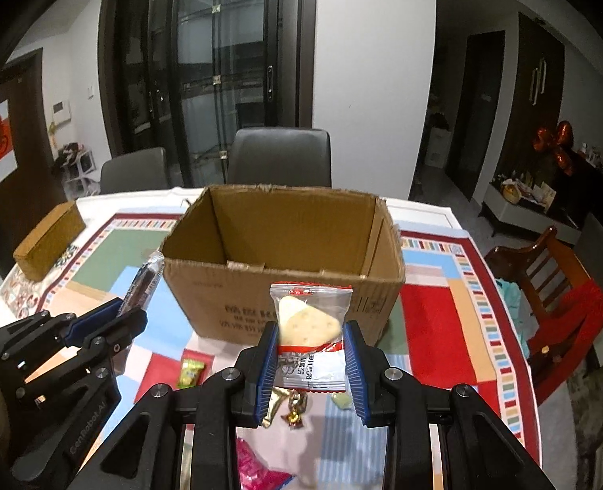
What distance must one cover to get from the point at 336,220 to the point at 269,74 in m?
1.216

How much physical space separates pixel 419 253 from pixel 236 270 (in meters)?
0.374

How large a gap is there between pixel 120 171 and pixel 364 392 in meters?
1.044

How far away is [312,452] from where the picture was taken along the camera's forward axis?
7.33 inches

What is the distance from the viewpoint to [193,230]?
27.8 cm

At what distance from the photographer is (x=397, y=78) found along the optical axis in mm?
934

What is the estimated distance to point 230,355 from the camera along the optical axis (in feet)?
0.910

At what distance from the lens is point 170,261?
7.84 inches

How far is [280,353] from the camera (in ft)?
0.366

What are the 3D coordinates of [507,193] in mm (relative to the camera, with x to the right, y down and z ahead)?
(1729, -476, 1489)

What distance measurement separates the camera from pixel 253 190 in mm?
306

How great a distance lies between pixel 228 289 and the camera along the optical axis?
0.211 m

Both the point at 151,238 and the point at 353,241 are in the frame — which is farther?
the point at 151,238

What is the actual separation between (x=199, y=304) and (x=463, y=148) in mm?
3280

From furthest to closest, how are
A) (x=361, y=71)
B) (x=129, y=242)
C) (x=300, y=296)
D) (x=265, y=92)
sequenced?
(x=265, y=92) → (x=361, y=71) → (x=129, y=242) → (x=300, y=296)

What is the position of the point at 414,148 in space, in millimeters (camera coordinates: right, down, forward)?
(599, -532, 1150)

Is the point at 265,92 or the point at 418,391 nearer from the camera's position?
the point at 418,391
